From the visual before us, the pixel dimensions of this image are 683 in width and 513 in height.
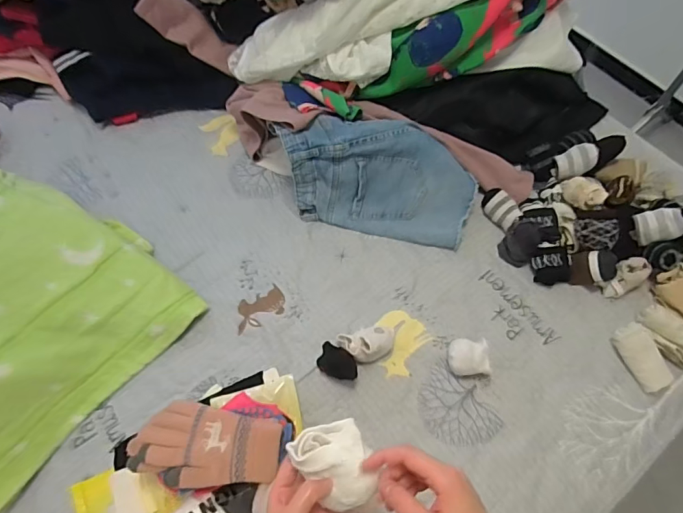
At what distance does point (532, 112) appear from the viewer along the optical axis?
0.937 meters

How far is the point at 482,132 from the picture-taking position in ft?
3.003

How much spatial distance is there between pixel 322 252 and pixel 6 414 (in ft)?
1.799

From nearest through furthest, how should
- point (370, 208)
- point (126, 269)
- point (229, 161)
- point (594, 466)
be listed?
point (594, 466) < point (126, 269) < point (370, 208) < point (229, 161)

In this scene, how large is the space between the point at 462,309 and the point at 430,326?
0.067 metres

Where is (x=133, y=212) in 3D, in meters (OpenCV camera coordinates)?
(-0.416, -0.090, 0.931)

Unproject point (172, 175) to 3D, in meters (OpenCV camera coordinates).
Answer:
(-0.355, -0.172, 0.970)

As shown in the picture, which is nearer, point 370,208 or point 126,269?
point 126,269

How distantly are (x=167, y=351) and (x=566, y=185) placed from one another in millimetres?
798

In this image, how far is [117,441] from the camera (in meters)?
0.742

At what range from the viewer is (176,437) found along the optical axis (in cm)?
62.6

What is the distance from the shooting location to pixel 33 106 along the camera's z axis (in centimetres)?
107.4

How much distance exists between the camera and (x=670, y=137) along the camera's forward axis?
172.0cm

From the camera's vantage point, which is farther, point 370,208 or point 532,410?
point 370,208

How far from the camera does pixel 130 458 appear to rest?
0.630 metres

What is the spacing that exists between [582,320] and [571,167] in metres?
0.294

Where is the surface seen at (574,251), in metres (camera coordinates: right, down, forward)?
(0.440, -0.009, 0.825)

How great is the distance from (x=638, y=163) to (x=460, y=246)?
41.4 cm

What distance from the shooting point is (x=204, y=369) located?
31.14 inches

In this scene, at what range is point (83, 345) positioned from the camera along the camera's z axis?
75.4 centimetres

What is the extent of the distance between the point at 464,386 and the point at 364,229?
349 mm

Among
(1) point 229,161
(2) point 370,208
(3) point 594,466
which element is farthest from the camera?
(1) point 229,161

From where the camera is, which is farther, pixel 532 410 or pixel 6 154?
pixel 6 154
